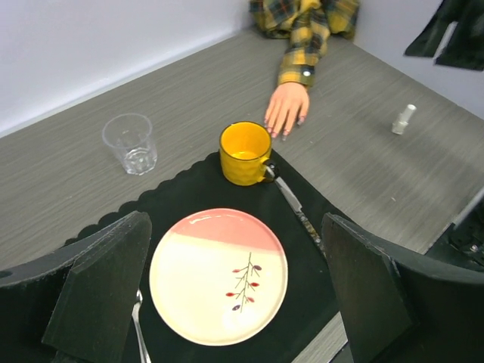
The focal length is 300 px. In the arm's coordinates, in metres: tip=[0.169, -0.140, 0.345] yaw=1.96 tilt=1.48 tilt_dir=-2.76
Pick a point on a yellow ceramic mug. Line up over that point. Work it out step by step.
Yellow ceramic mug: pixel (246, 153)
Spot straight below the gripper: (232, 326)
Error right in the image: about 0.023 m
Error up in the image: about 0.306 m
Image right, in the arm's axes = (cos(yaw), sin(yaw)) = (cos(1.96), sin(1.96)) = (-0.379, 0.925)
Image up, in the arm's axes = (-sin(yaw), cos(yaw)) = (-0.925, -0.379)
Move = error right * image right + error up * image up = 0.023 * (-0.379, 0.925) + 0.306 * (-0.925, -0.379) = (-0.292, -0.095) m
Goal = tip + move = (0.169, -0.140) + (-0.292, -0.095) = (-0.123, -0.235) m
Length of the move = sqrt((-0.292)^2 + (-0.095)^2) = 0.307 m
Lined up already (within 0.02 m)? 0.307 >= 0.02, so no
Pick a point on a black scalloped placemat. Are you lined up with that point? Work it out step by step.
Black scalloped placemat: pixel (190, 189)
Spot straight below the gripper: (232, 326)
Error right in the image: about -0.080 m
Error up in the image: about 0.229 m
Image right, in the arm's axes = (cos(yaw), sin(yaw)) = (cos(1.96), sin(1.96)) = (-0.379, 0.925)
Image up, in the arm's axes = (-sin(yaw), cos(yaw)) = (-0.925, -0.379)
Move = error right * image right + error up * image up = -0.080 * (-0.379, 0.925) + 0.229 * (-0.925, -0.379) = (-0.182, -0.161) m
Goal = tip + move = (0.169, -0.140) + (-0.182, -0.161) = (-0.013, -0.301) m
Length of the move = sqrt((-0.182)^2 + (-0.161)^2) = 0.243 m
Lined up (within 0.02 m)? 0.243 >= 0.02, so no
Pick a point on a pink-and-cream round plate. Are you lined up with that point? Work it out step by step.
Pink-and-cream round plate: pixel (218, 276)
Spot straight below the gripper: (232, 326)
Error right in the image: about -0.022 m
Error up in the image: about 0.070 m
Image right, in the arm's axes = (cos(yaw), sin(yaw)) = (cos(1.96), sin(1.96)) = (-0.379, 0.925)
Image up, in the arm's axes = (-sin(yaw), cos(yaw)) = (-0.925, -0.379)
Move = error right * image right + error up * image up = -0.022 * (-0.379, 0.925) + 0.070 * (-0.925, -0.379) = (-0.056, -0.047) m
Goal = tip + move = (0.169, -0.140) + (-0.056, -0.047) = (0.113, -0.187) m
Length of the move = sqrt((-0.056)^2 + (-0.047)^2) = 0.073 m
Lined up (within 0.02 m)? 0.073 >= 0.02, so no
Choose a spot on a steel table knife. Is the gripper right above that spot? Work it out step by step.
Steel table knife: pixel (299, 212)
Spot straight below the gripper: (232, 326)
Error right in the image: about 0.113 m
Error up in the image: about 0.180 m
Image right, in the arm's axes = (cos(yaw), sin(yaw)) = (cos(1.96), sin(1.96)) = (-0.379, 0.925)
Image up, in the arm's axes = (-sin(yaw), cos(yaw)) = (-0.925, -0.379)
Move = error right * image right + error up * image up = 0.113 * (-0.379, 0.925) + 0.180 * (-0.925, -0.379) = (-0.209, 0.036) m
Goal = tip + move = (0.169, -0.140) + (-0.209, 0.036) = (-0.040, -0.104) m
Length of the move = sqrt((-0.209)^2 + 0.036^2) = 0.212 m
Lined up (within 0.02 m)? 0.212 >= 0.02, so no
